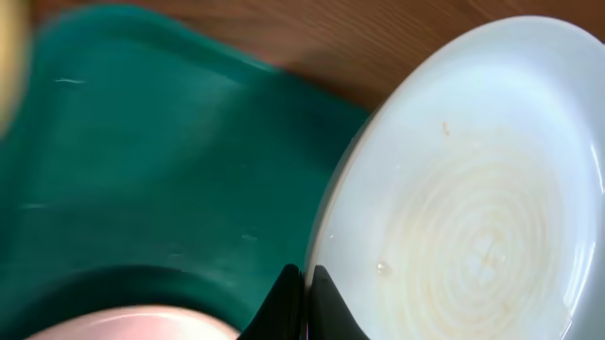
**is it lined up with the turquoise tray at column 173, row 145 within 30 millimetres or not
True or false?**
False

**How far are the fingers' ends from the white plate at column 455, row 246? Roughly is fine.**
Roughly 75 millimetres

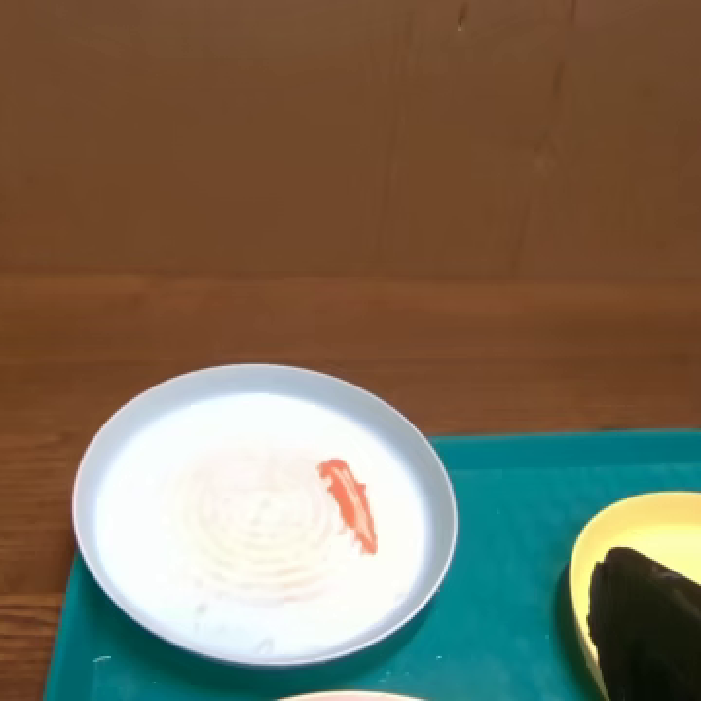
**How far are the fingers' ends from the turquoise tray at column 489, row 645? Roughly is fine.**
Roughly 220 millimetres

